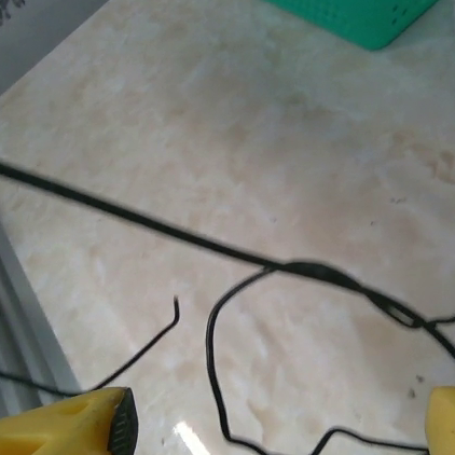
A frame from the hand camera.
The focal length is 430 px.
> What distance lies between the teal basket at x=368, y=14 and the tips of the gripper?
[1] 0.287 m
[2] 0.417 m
[1]
